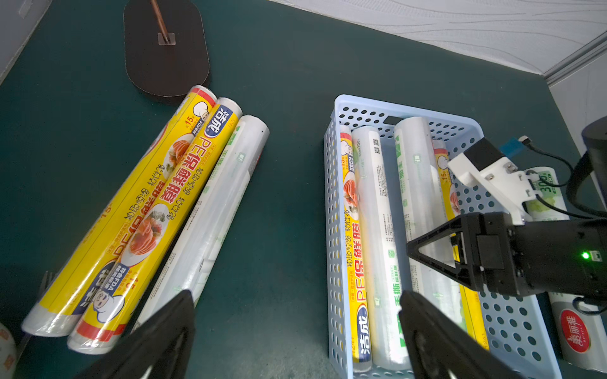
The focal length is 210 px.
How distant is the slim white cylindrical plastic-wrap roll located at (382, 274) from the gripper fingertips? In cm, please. 20.9
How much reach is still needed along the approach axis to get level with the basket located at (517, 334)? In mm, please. 98
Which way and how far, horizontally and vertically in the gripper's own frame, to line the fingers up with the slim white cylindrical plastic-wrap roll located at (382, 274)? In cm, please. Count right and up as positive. 10.4, -12.8
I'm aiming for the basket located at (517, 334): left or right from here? right
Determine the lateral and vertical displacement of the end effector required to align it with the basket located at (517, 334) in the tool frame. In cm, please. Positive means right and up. 27.8, -19.8
